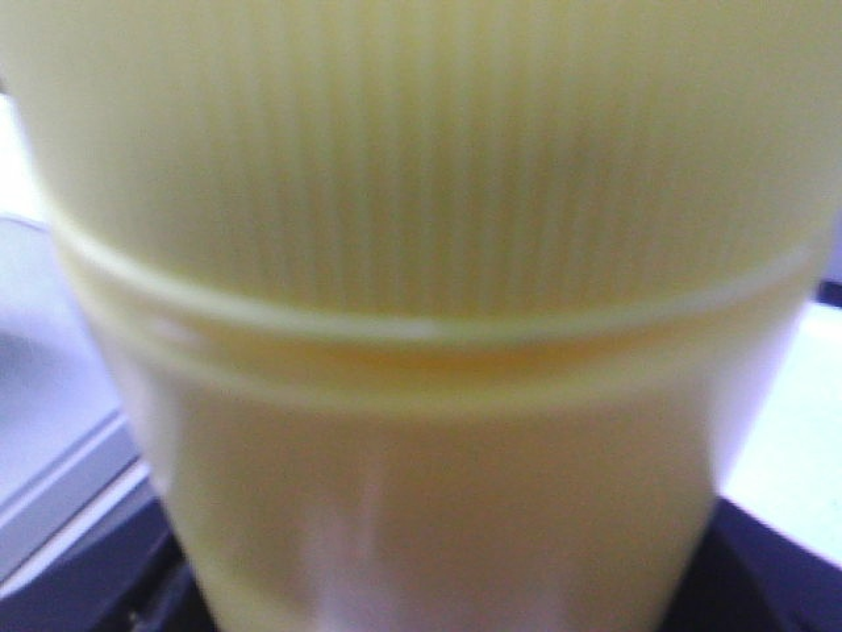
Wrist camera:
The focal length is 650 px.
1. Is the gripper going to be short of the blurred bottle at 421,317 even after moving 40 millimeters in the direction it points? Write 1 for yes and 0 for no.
0
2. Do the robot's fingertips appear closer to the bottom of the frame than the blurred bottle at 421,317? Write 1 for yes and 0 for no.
1
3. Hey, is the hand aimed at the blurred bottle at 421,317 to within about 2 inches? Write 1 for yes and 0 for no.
1
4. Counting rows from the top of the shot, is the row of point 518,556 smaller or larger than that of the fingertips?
larger
